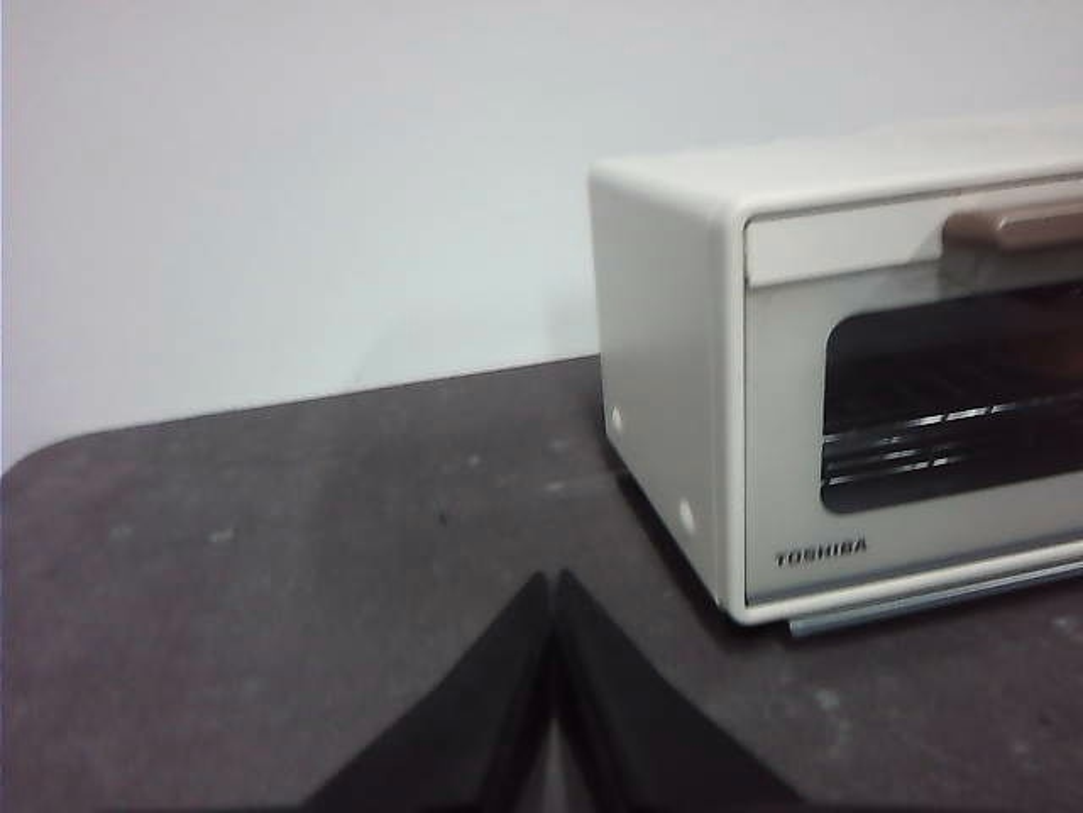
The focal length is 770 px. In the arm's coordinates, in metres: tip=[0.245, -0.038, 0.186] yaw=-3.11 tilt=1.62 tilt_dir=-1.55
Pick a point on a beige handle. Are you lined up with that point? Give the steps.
Beige handle: pixel (1051, 224)
Where the gripper would land if lowered vertically: below the picture
Gap right in the picture ≈ 0.169 m
Gap up in the picture ≈ 0.155 m
Picture right, in the arm's axes = (cos(yaw), sin(yaw)) = (cos(-3.11), sin(-3.11)) = (-1.000, -0.032)
Picture up, in the arm's axes = (-sin(yaw), cos(yaw)) = (0.032, -1.000)
Move = gap right · picture right + gap up · picture up = 0.169 · (-1.000, -0.032) + 0.155 · (0.032, -1.000) = (-0.164, -0.160) m
Target = tip + move = (0.245, -0.038) + (-0.164, -0.160) = (0.081, -0.198) m
Distance to move = √((-0.164)² + (-0.160)²) = 0.229 m
Lined up (within 0.02 m)? 0.229 ≥ 0.02, so no
